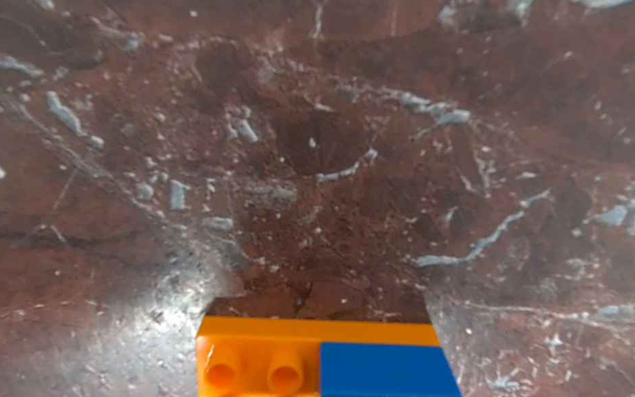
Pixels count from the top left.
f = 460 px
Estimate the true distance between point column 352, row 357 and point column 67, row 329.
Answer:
3.2 inches
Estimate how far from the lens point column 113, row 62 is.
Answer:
4.2 inches
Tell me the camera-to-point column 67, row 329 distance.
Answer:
5.0 inches
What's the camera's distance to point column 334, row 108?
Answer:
4.4 inches
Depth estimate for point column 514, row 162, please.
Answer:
4.5 inches
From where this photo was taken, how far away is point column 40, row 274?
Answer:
4.8 inches
